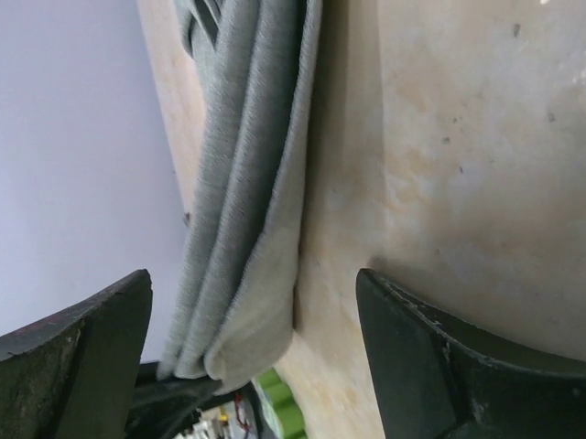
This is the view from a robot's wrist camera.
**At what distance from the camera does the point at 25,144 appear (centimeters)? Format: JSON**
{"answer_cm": 64.1}

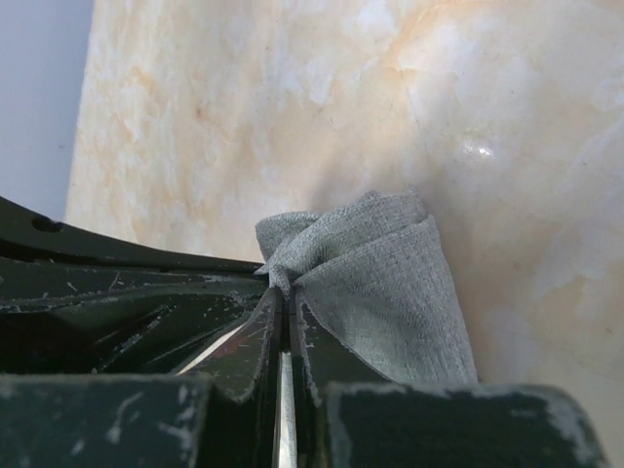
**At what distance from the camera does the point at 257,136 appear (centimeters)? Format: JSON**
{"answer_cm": 21.7}

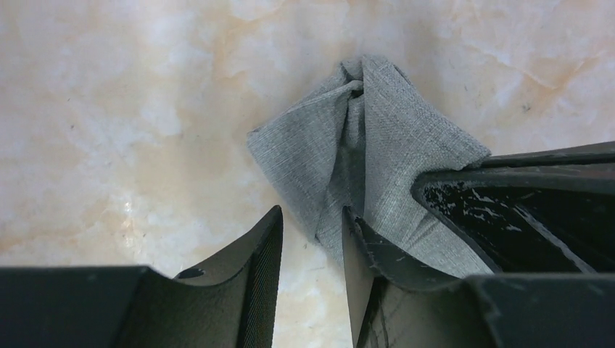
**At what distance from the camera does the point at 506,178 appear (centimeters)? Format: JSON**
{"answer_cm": 9.9}

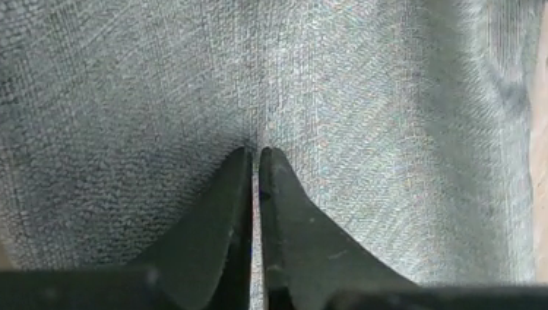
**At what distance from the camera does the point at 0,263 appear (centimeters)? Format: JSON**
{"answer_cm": 11.8}

